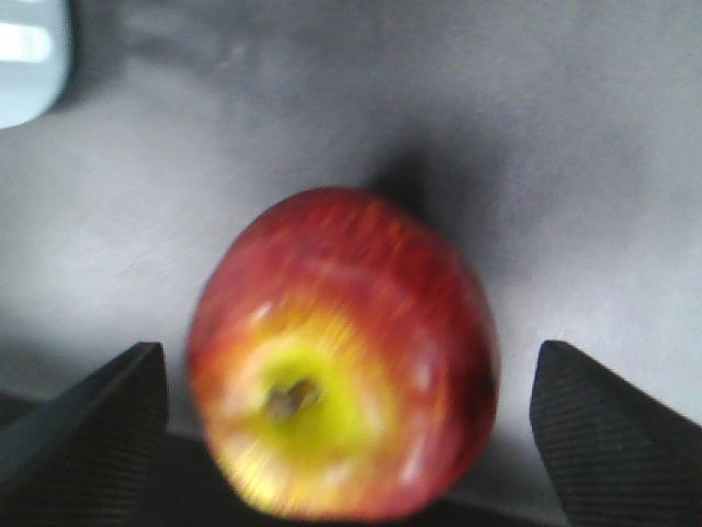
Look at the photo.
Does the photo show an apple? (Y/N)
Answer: Y
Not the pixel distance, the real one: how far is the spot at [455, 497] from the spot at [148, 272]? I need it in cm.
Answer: Close to 13.7cm.
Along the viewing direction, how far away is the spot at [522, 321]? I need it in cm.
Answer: 17.7cm, roughly.
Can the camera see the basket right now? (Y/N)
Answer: N
